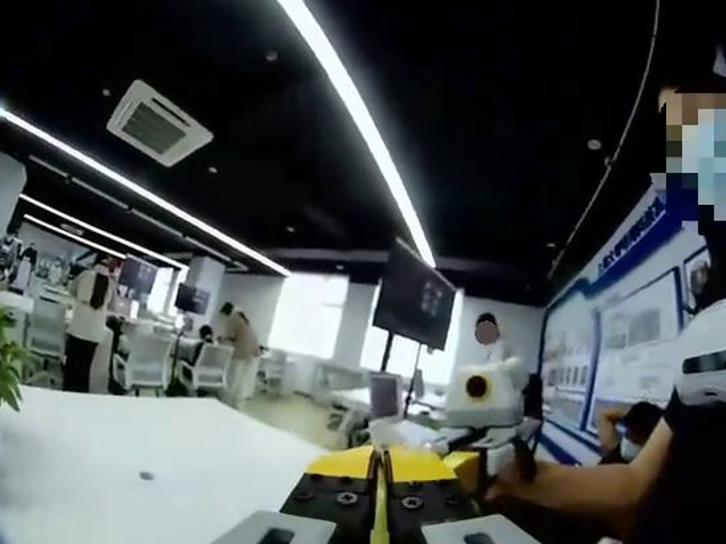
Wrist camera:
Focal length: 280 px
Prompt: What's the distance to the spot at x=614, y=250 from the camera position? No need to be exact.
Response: 1.8 m

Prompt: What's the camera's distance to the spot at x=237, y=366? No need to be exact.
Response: 3.4 m

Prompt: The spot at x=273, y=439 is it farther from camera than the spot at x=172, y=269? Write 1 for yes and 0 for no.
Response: 0

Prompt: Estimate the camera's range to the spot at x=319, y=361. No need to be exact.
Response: 5.0 m

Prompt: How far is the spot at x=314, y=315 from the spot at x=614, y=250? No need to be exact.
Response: 5.1 m

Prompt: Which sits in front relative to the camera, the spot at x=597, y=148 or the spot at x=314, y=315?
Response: the spot at x=597, y=148

